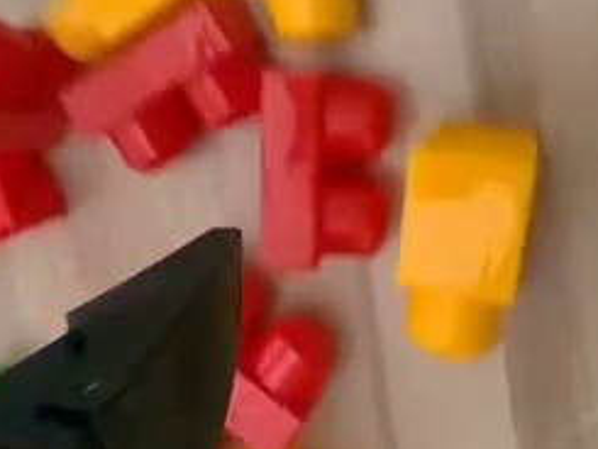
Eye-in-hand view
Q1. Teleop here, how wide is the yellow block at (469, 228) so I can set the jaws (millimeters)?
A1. approximately 32 mm

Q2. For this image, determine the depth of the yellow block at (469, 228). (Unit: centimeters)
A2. approximately 20.4 cm

